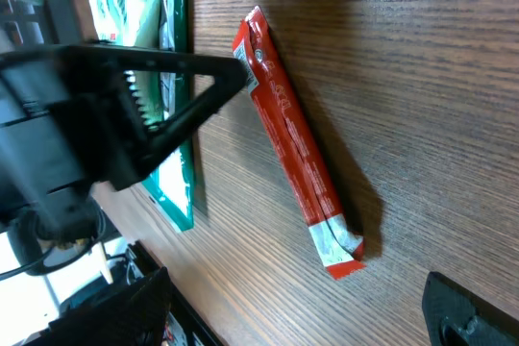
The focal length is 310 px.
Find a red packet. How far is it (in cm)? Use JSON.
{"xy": [339, 244], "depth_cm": 15.3}
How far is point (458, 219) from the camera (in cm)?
12.4
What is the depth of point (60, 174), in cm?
12.2
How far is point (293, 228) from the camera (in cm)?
20.8
